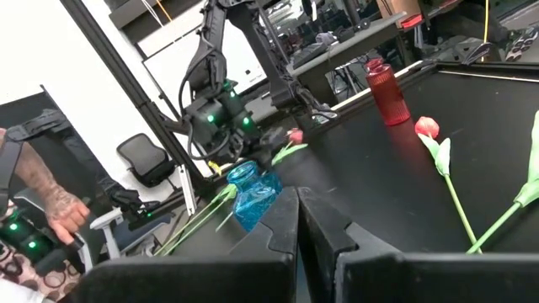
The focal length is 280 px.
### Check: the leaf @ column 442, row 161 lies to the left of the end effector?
No

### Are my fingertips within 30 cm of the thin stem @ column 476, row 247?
Yes

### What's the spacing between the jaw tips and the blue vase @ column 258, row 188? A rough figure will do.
~28 cm

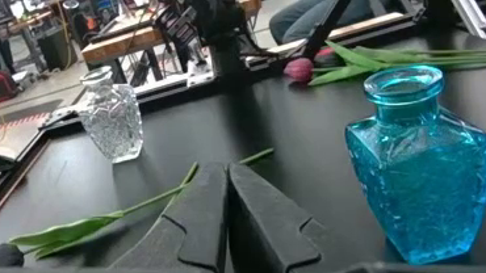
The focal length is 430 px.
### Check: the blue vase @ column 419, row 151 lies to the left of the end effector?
No

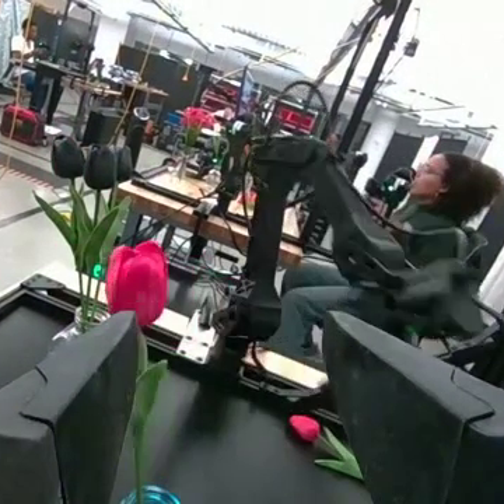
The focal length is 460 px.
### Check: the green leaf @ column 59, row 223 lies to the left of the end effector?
Yes

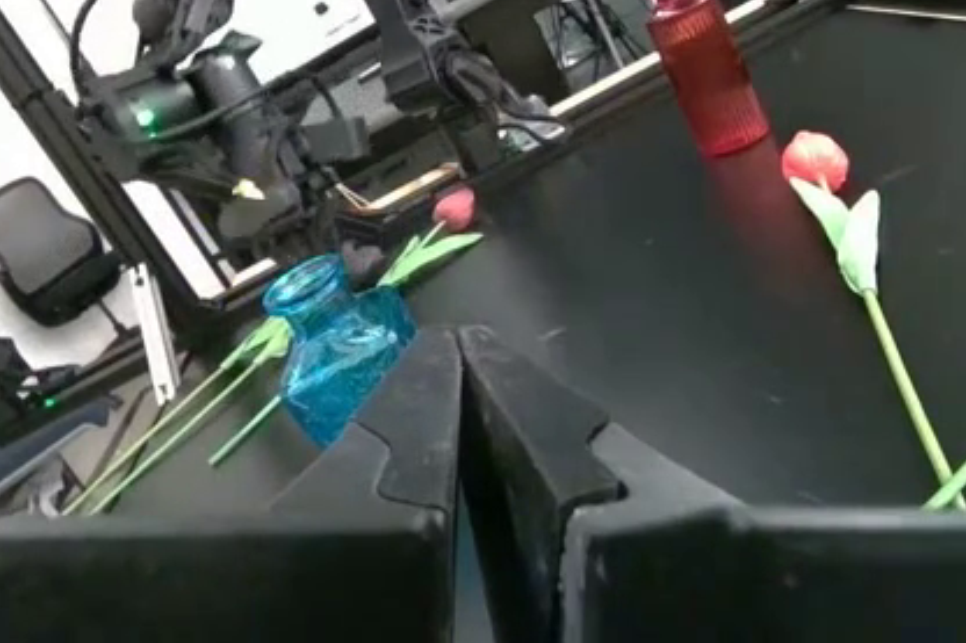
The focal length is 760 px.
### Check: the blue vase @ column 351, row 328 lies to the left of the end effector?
Yes

